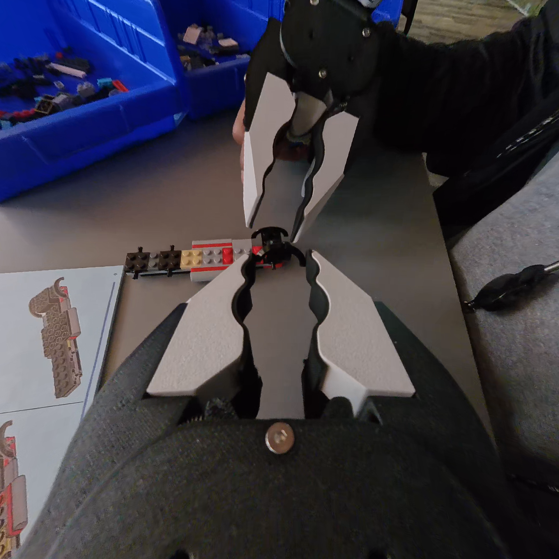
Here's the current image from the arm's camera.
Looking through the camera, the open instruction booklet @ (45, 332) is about 157 millimeters away.
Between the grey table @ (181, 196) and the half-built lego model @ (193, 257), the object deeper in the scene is the grey table.
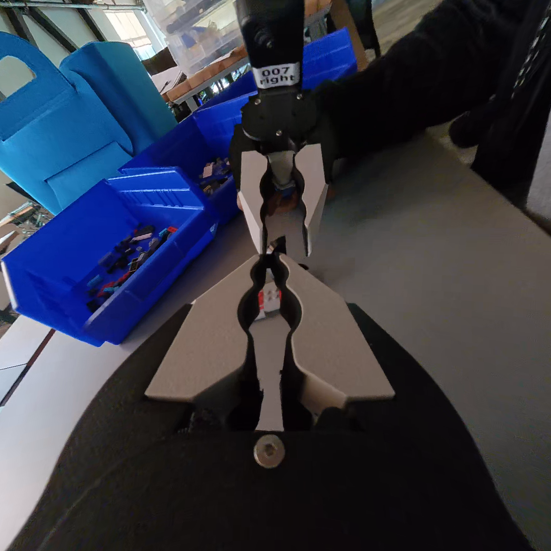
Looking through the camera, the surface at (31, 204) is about 2767 millimeters away.
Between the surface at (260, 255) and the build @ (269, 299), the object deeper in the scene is the build @ (269, 299).
